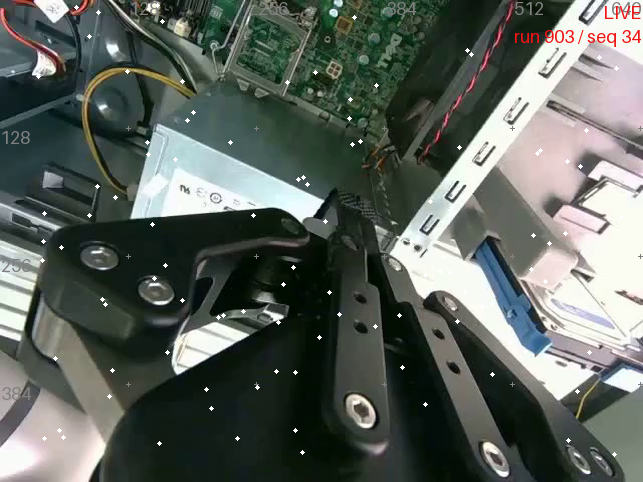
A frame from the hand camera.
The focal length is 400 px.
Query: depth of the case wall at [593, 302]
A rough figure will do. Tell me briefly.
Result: About 0.33 m from the camera.
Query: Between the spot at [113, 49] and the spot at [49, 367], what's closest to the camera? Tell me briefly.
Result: The spot at [49, 367] is closest.
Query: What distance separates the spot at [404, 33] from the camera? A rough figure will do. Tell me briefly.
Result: Depth: 0.30 m.
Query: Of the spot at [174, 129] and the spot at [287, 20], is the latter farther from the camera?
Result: yes
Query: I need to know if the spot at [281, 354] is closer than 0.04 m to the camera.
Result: no
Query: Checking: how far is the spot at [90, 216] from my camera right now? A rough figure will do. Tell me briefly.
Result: The spot at [90, 216] sits about 0.23 m away.
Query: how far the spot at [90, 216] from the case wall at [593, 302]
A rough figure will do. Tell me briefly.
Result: Looks like 0.38 m.
